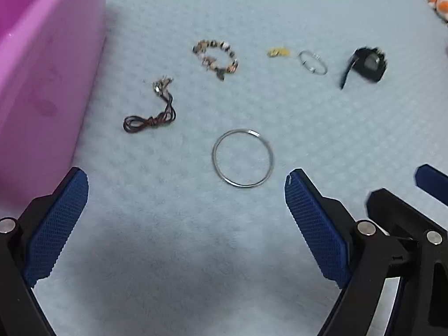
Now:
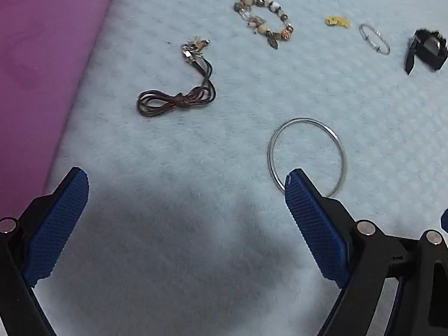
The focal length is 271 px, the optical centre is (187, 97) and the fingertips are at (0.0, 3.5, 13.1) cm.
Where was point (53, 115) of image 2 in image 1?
[68, 134]
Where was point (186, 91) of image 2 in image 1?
[155, 115]
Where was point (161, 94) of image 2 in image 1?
[139, 117]
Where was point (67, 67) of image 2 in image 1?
[75, 101]
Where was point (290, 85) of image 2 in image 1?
[232, 106]
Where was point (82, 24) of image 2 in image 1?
[83, 70]
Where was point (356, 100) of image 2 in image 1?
[286, 114]
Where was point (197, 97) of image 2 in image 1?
[163, 118]
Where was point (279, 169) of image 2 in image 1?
[221, 165]
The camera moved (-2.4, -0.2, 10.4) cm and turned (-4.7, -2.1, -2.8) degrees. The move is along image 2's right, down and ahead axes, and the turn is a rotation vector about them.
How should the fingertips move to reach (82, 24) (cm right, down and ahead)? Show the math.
Same point in image 1: (83, 70)
Lens distortion: too large to triangulate
Depth ≈ 19.3 cm
Right of the camera ≈ -8.1 cm
Down from the camera ≈ -5.7 cm
From the fingertips = (right, down, depth) - fingertips = (-8.1, -5.7, 19.3) - (0.0, 3.5, 13.1) = (-8.1, -9.2, 6.2) cm
Between the fingers? no
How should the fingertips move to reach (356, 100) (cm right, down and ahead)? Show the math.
Same point in image 1: (286, 114)
Lens distortion: too large to triangulate
Depth ≈ 23.0 cm
Right of the camera ≈ 16.7 cm
Down from the camera ≈ 0.3 cm
From the fingertips = (right, down, depth) - fingertips = (16.7, 0.3, 23.0) - (0.0, 3.5, 13.1) = (16.7, -3.2, 9.9) cm
Between the fingers? no
